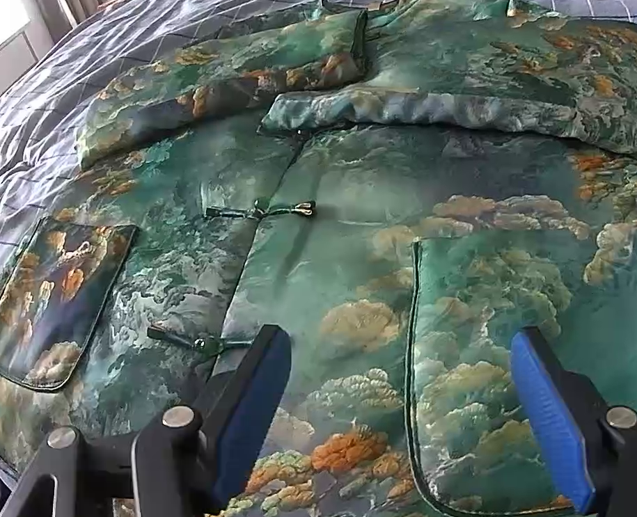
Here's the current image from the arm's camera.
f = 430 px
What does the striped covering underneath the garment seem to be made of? Woven fabric
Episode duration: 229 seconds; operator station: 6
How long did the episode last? 229 seconds
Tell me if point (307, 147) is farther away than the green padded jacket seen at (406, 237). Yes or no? Yes.
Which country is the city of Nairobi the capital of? Kenya
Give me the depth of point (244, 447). 3.3 inches.
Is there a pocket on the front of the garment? Yes, there are pockets on the front of it.
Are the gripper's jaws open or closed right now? The gripper is open, with a wide gap between its two jaws.
